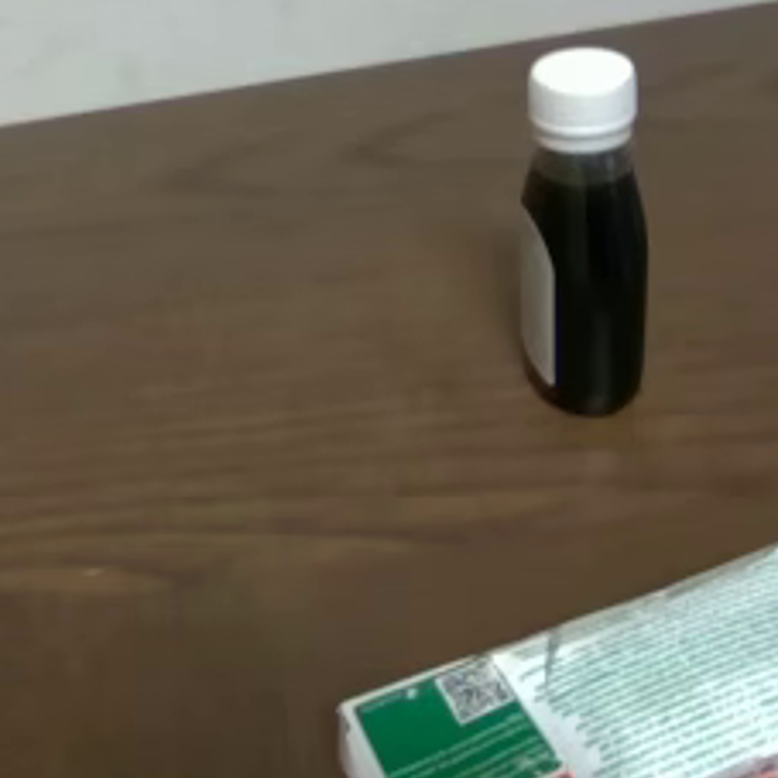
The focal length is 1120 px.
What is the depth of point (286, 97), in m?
0.597
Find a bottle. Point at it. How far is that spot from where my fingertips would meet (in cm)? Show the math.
Where the fingertips would meet: at (242, 633), depth ≈ 9.5 cm
Bottle: at (584, 248), depth ≈ 32.9 cm
Forward = object depth - fingertip depth = 32.9 - 9.5 = 23.4 cm
Right of the fingertips ≈ 9.9 cm
Down from the fingertips ≈ -3.1 cm
Total distance = √(forward² + right² + down²) = √(23.4² + 9.9² + (-3.1)²) = 25.6 cm
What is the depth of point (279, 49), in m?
0.607
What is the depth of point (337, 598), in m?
0.312
